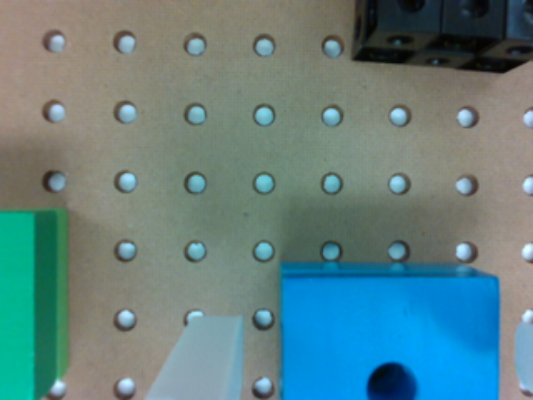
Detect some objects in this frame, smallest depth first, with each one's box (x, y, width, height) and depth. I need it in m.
1. black block: [353, 0, 90, 60]; 0.154 m
2. black block: [430, 0, 76, 53]; 0.154 m
3. green block: [0, 210, 68, 190]; 0.157 m
4. blue block: [281, 263, 219, 137]; 0.161 m
5. black block: [406, 50, 67, 18]; 0.180 m
6. black block: [461, 57, 65, 16]; 0.183 m

